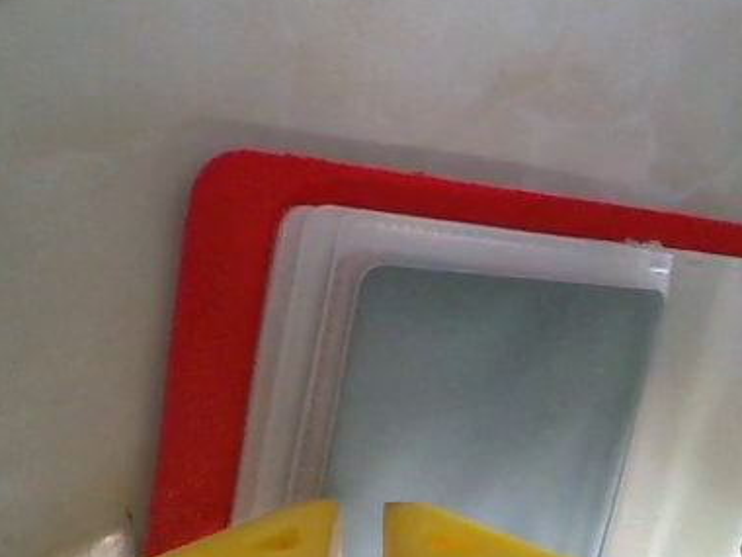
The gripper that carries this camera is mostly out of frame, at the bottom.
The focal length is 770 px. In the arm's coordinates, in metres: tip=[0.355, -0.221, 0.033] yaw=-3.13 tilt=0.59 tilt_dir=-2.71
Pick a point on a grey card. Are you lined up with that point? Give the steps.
Grey card: at (496, 391)
Where the gripper would land: (322, 501)
Error right in the image: about 0.028 m
Error up in the image: about 0.011 m
Image right, in the arm's axes = (cos(yaw), sin(yaw)) = (cos(-3.13), sin(-3.13)) = (-1.000, -0.012)
Image up, in the arm's axes = (-sin(yaw), cos(yaw)) = (0.012, -1.000)
Move = error right * image right + error up * image up = 0.028 * (-1.000, -0.012) + 0.011 * (0.012, -1.000) = (-0.028, -0.011) m
Goal = tip + move = (0.355, -0.221) + (-0.028, -0.011) = (0.327, -0.232) m
Length of the move = sqrt((-0.028)^2 + (-0.011)^2) = 0.030 m
Lined up (within 0.02 m)? 0.030 >= 0.02, so no
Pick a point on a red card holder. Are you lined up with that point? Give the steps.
Red card holder: at (204, 372)
Where the gripper would land: (322, 501)
Error right in the image: about -0.015 m
Error up in the image: about 0.020 m
Image right, in the arm's axes = (cos(yaw), sin(yaw)) = (cos(-3.13), sin(-3.13)) = (-1.000, -0.012)
Image up, in the arm's axes = (-sin(yaw), cos(yaw)) = (0.012, -1.000)
Move = error right * image right + error up * image up = -0.015 * (-1.000, -0.012) + 0.020 * (0.012, -1.000) = (0.015, -0.020) m
Goal = tip + move = (0.355, -0.221) + (0.015, -0.020) = (0.370, -0.241) m
Length of the move = sqrt(0.015^2 + (-0.020)^2) = 0.025 m
Lined up (within 0.02 m)? 0.025 >= 0.02, so no
